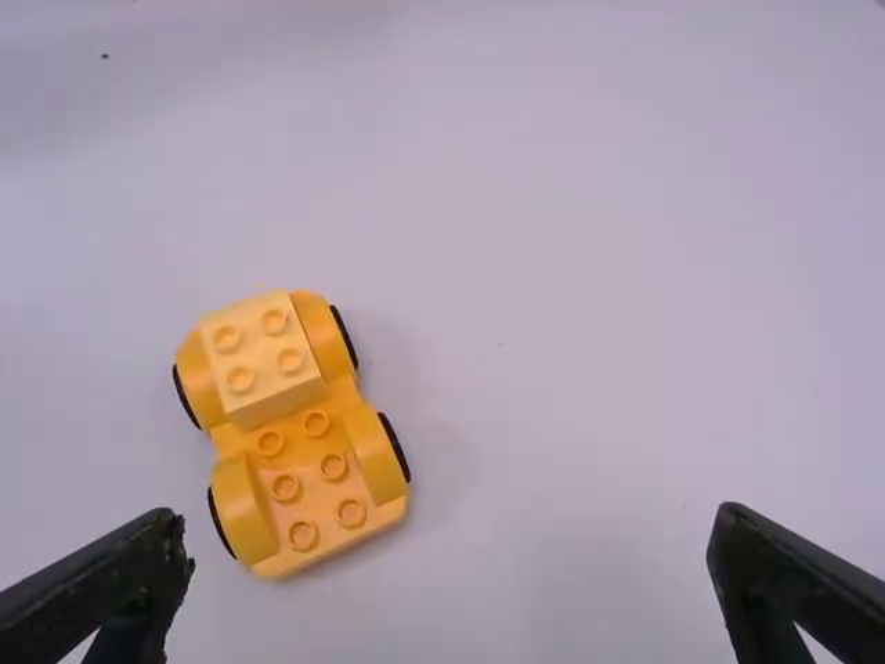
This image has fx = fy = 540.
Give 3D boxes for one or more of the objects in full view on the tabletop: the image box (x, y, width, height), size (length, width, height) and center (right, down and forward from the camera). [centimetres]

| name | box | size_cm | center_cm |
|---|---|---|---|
| yellow toy car | [173, 290, 238, 287] | [8.4, 5.8, 4.1] | [-5.0, 3.3, 18.2] |

